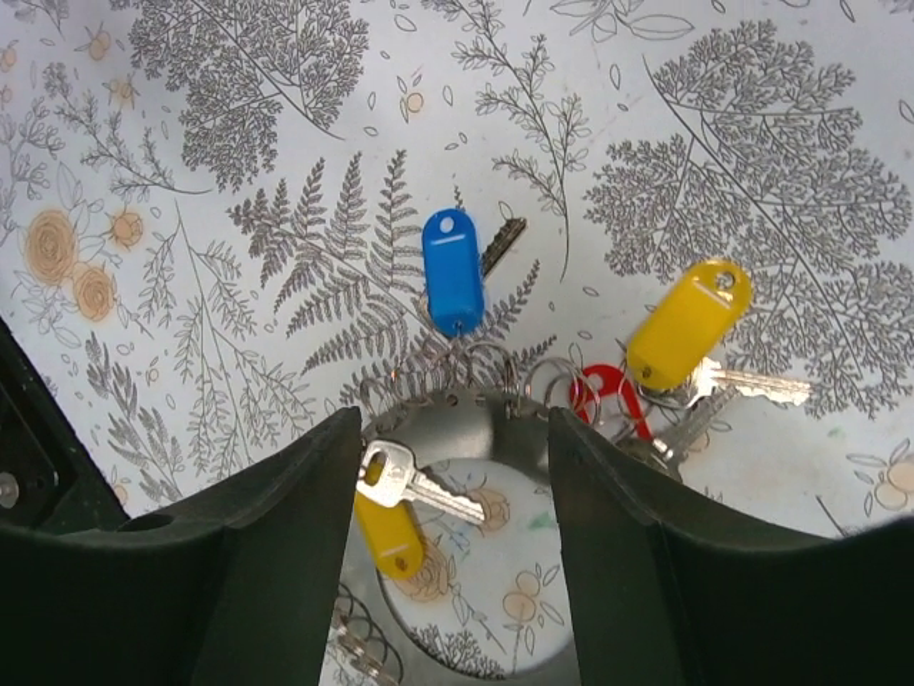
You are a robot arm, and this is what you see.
<question>Were the red key at [614, 379] swapped with the blue key at [449, 235], would the red key at [614, 379] move toward the left side of the frame?</question>
<answer>Yes.</answer>
<question>Suppose the blue key at [449, 235] is dragged straight away from the red key at [614, 379]. Which way does it move in the camera's view, right or left?</question>
<answer>Left.</answer>
<question>If the yellow key at [711, 293] slid a bit rightward in the camera's view, would the room between it and the gripper become larger or smaller?</question>
<answer>Larger.</answer>
<question>With sorted(objs, key=lambda o: -o.x), would the yellow key at [711, 293] appear before or after a detection at the image's centre column?</question>
<answer>Before.</answer>
<question>Reading the image from its top edge downward, does the blue key at [449, 235] come before the red key at [614, 379]?</question>
<answer>Yes.</answer>
<question>If the photo is rotated 90 degrees clockwise, which ends up farther right: the red key at [614, 379] or the blue key at [449, 235]?</question>
<answer>The blue key.</answer>
